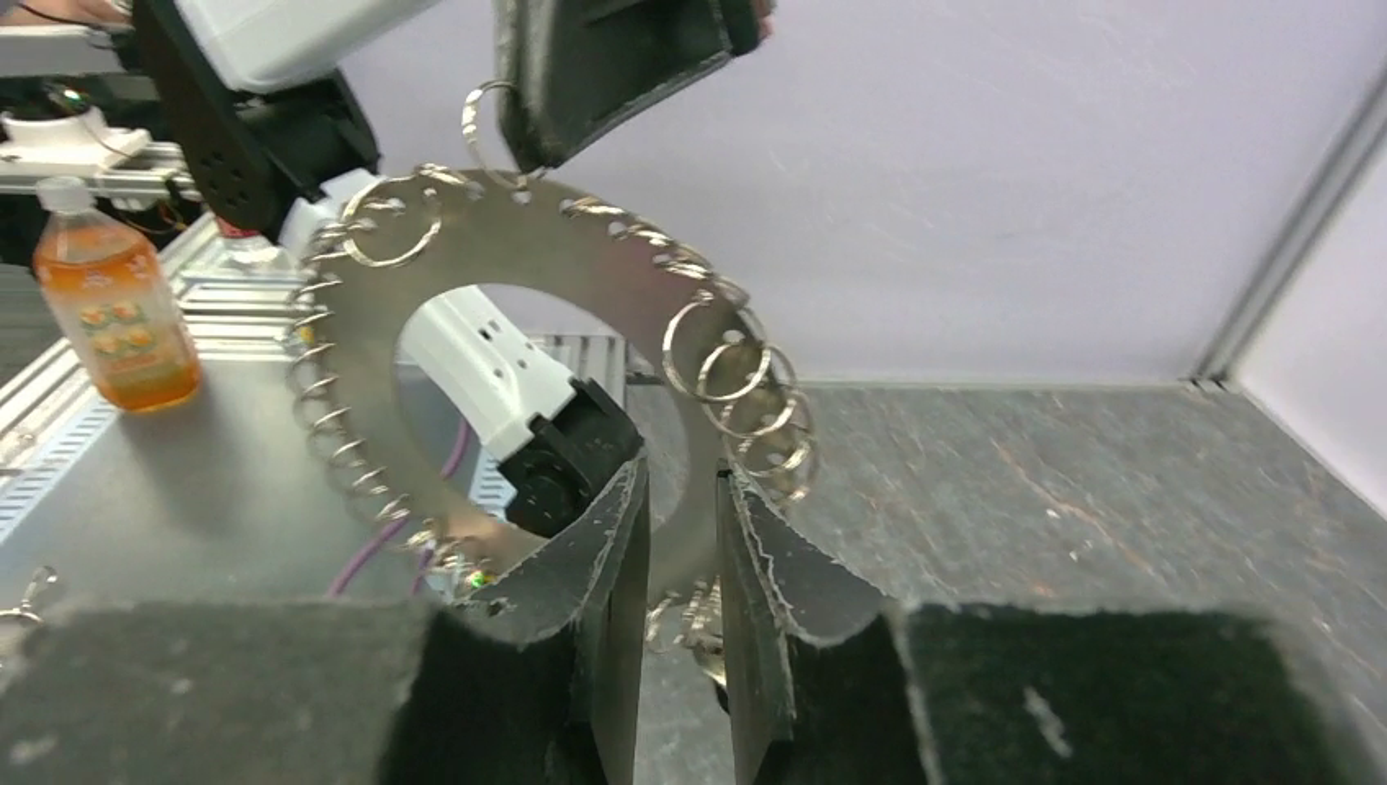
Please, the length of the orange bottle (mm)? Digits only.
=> 206
